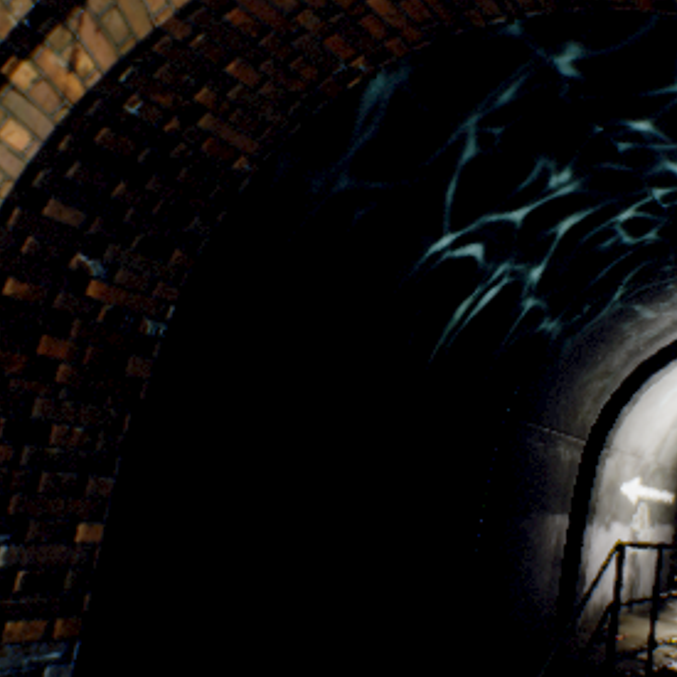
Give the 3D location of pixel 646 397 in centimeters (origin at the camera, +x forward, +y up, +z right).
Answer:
(993, -78, 411)

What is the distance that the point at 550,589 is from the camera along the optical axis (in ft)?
29.1

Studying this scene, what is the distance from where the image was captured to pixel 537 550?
28.0 feet

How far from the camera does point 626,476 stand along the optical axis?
1062 centimetres

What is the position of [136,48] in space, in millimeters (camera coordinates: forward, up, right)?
(2834, 1006, -669)

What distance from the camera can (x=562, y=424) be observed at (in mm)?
8568

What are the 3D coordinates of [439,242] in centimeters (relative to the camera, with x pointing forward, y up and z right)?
(553, 68, 76)

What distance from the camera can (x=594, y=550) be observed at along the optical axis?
992cm

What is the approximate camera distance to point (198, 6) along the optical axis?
2761 mm

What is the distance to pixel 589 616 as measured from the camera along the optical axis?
9.90m

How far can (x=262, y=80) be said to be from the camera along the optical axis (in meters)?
3.10

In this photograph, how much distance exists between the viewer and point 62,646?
3.35 metres
